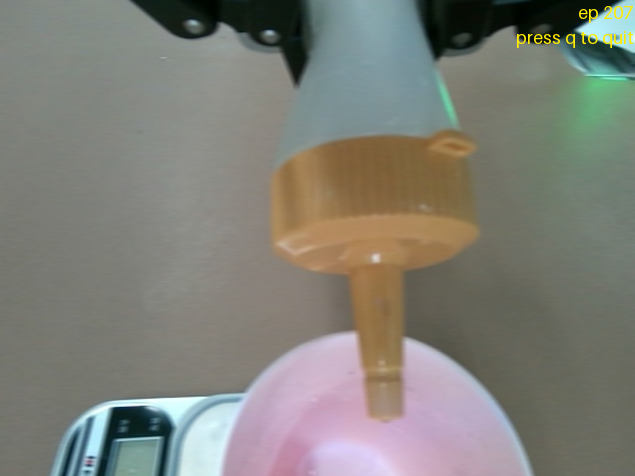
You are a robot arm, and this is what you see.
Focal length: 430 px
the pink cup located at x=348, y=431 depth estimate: 18 cm
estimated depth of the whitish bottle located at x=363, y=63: 11 cm
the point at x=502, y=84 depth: 43 cm
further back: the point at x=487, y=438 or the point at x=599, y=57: the point at x=599, y=57
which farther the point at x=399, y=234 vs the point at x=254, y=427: the point at x=254, y=427
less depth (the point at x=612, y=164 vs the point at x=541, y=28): the point at x=541, y=28
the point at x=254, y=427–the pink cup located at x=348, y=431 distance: 7 cm
